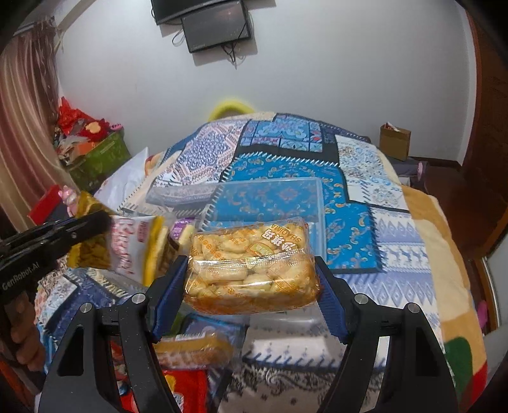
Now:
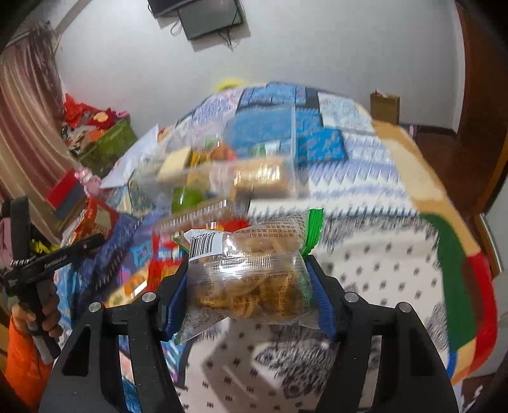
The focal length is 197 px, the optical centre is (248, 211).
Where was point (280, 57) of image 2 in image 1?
[287, 79]
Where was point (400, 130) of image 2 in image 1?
[432, 199]
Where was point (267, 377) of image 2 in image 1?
out of view
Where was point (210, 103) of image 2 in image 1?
[204, 137]
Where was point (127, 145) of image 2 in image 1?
[117, 162]
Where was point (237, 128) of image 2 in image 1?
[234, 190]
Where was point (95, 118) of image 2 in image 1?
[88, 128]
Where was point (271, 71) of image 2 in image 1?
[276, 94]
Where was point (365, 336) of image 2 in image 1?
on the gripper
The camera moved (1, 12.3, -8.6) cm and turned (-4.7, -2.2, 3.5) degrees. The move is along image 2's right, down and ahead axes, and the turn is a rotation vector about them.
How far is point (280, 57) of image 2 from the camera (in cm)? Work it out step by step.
In image 1: (287, 79)
Lens distortion: too large to triangulate
Estimated depth ≈ 102.1 cm
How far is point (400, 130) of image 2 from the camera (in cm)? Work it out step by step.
In image 1: (432, 199)
Lens distortion: too large to triangulate
Estimated depth ≈ 31.2 cm
